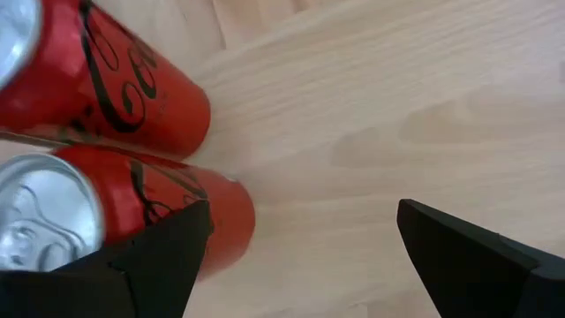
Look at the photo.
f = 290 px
do i go right to grab the shelved can at 86,193? (Y/N) N
Which way and how far, horizontally and vertically, to line the fingers up with the red canned beverage at 93,91, in inches? Left: 3.3 inches, up: 1.7 inches
Is the shelved can at 86,193 higher or lower than the gripper's aim point in the wrist camera, and by what distance, in inches? Up: 0.7 inches
